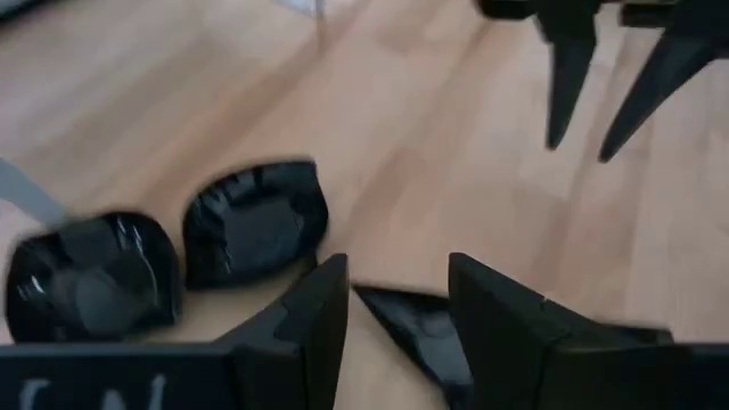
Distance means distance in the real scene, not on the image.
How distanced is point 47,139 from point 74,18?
16.9cm

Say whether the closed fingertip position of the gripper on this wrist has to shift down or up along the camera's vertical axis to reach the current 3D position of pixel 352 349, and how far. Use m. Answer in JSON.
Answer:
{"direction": "down", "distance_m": 0.064}

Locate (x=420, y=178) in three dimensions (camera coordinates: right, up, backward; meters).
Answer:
(0.042, 0.024, -0.288)

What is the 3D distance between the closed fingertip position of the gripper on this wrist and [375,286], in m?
0.111

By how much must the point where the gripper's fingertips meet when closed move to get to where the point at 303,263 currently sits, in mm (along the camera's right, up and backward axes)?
(-52, -17, -131)

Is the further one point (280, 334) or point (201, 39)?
point (201, 39)

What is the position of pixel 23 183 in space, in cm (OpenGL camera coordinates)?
(-19.9, 1.4, -21.1)

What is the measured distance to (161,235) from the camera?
0.224 meters

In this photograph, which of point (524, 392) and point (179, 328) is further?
point (179, 328)

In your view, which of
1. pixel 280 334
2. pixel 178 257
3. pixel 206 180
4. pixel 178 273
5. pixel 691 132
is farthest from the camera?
pixel 691 132

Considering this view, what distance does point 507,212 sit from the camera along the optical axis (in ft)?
0.906

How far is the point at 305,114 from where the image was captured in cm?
31.8

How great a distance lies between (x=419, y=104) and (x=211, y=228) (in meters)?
0.206

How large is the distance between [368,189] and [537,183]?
134 mm

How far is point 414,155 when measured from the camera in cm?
30.0

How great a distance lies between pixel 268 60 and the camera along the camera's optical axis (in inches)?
13.87

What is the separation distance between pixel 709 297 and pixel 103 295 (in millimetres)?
382

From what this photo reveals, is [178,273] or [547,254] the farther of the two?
[547,254]

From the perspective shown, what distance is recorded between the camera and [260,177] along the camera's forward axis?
9.82 inches

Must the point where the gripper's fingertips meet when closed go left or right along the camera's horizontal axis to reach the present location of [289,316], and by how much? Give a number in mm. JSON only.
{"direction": "left", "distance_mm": 24}

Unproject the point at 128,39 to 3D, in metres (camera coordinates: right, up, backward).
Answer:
(-0.236, 0.167, -0.359)

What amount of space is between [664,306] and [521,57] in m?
0.261

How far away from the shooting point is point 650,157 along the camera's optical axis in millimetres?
314

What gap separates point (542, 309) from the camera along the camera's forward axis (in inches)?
2.71

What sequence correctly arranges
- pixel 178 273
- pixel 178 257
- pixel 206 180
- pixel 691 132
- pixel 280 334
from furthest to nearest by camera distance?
pixel 691 132, pixel 206 180, pixel 178 257, pixel 178 273, pixel 280 334

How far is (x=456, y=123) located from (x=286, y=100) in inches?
5.92

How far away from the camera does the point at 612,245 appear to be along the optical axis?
0.872ft
